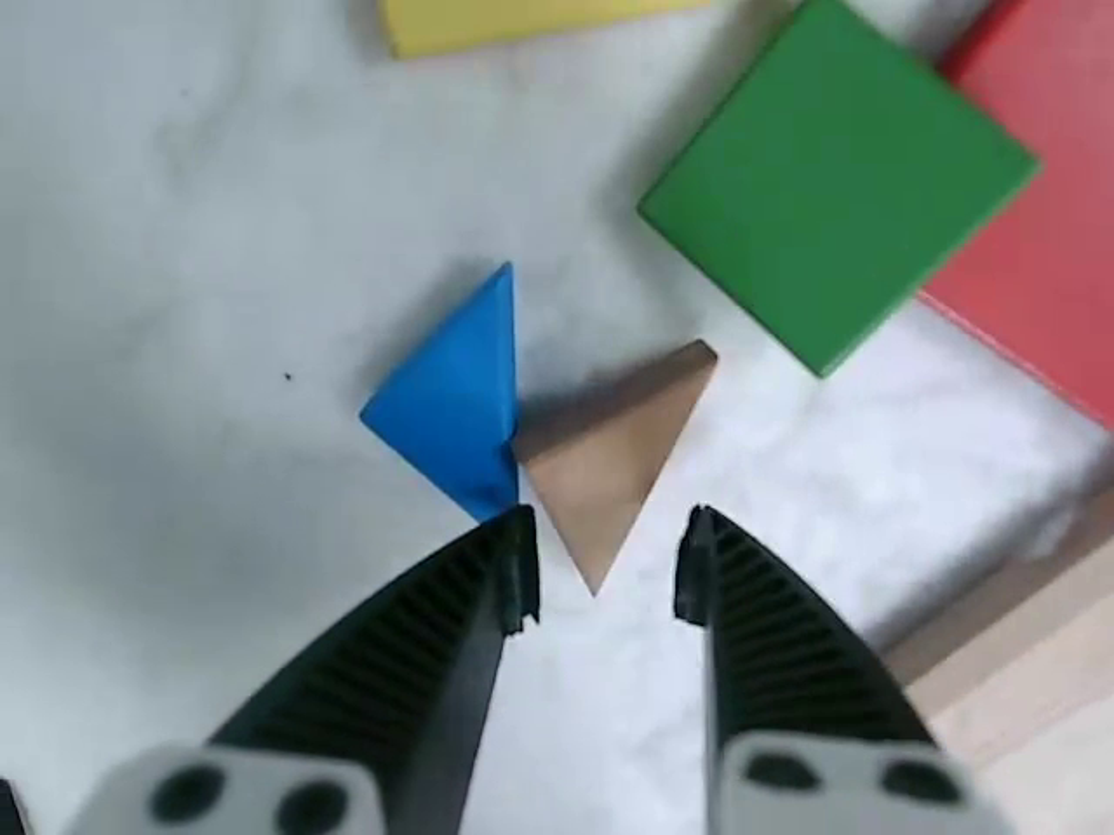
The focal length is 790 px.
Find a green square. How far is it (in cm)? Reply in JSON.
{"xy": [834, 183], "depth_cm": 11.5}
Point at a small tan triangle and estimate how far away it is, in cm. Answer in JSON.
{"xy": [610, 461], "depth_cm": 13.4}
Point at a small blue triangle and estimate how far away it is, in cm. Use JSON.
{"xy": [458, 404], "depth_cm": 13.6}
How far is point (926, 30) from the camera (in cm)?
11.8
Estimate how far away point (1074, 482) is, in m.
0.145
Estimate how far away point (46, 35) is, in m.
0.123
